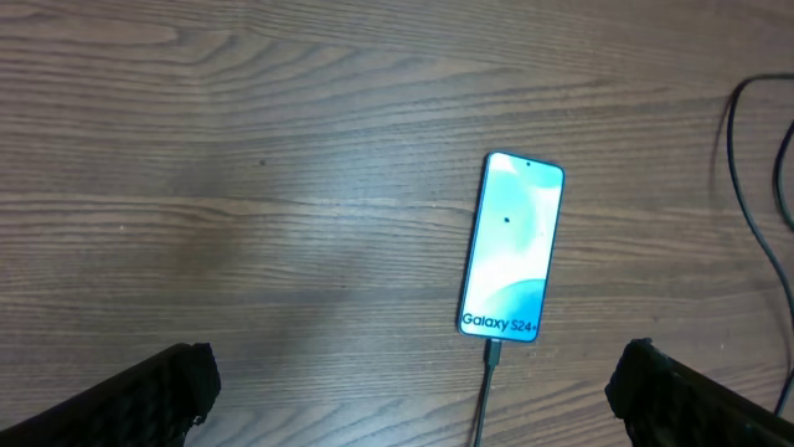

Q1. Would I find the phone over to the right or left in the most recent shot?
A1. right

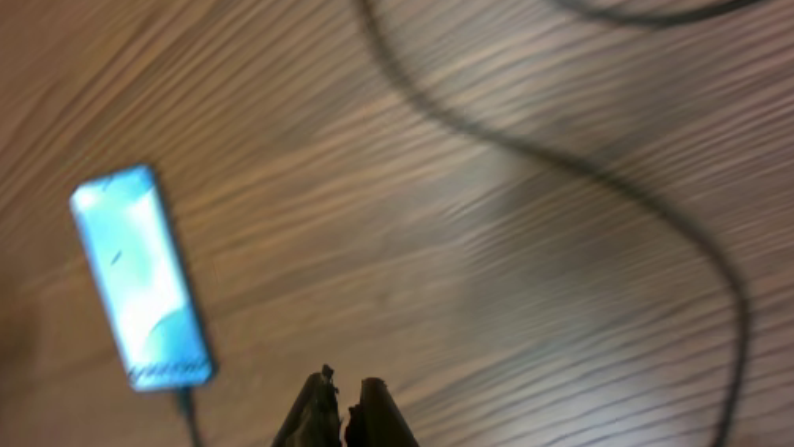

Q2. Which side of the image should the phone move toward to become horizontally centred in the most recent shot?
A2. right

